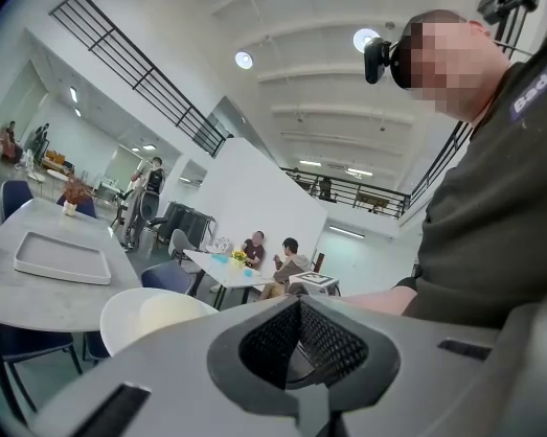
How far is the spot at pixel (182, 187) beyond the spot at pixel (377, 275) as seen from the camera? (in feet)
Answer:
I'd say 9.4ft.
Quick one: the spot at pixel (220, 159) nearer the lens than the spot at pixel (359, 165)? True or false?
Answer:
True
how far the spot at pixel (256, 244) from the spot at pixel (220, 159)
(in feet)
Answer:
It's about 9.3ft.
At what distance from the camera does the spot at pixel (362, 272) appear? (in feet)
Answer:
Close to 13.2ft.
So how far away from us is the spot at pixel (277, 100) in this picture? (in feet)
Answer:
The depth is 16.4ft.
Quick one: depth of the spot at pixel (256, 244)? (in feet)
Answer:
10.0ft from the camera.
